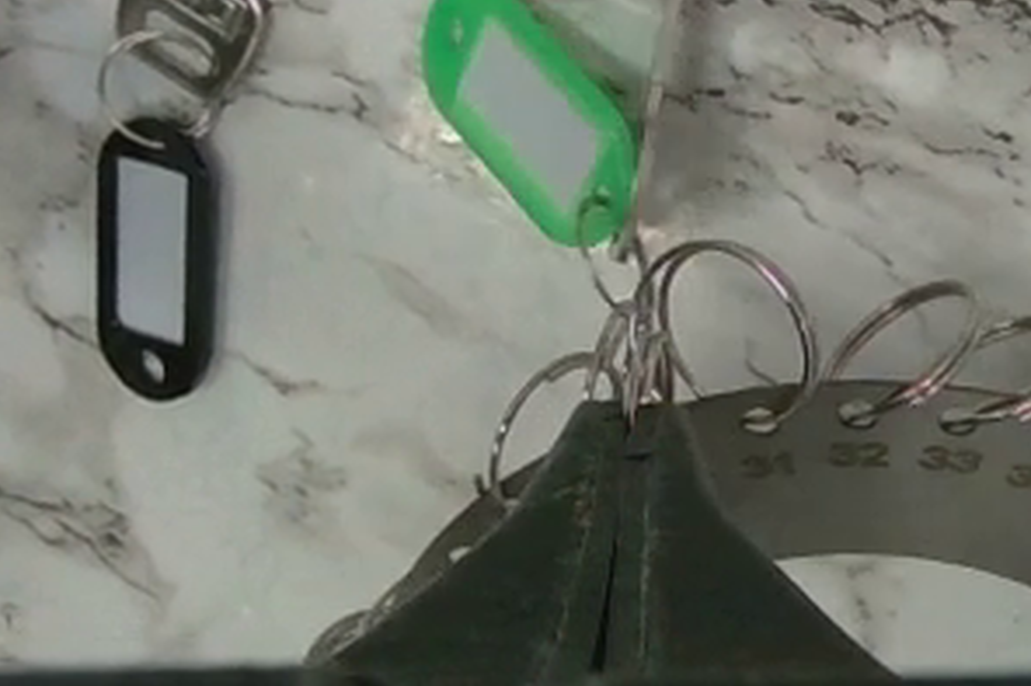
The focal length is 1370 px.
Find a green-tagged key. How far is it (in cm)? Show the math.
Pixel: (534, 116)
Opposite edges: (432, 6), (625, 216)
Size in the image = √((625 - 432)² + (216 - 6)²) = 285 px
Physical size ≈ 4.2 cm
Distance from the camera = focal length · physical size / size in the image = 1370 · 4.2 / 285 = 20.2 cm
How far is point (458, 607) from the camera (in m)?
0.091
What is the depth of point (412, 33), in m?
0.207
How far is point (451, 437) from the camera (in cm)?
22.3
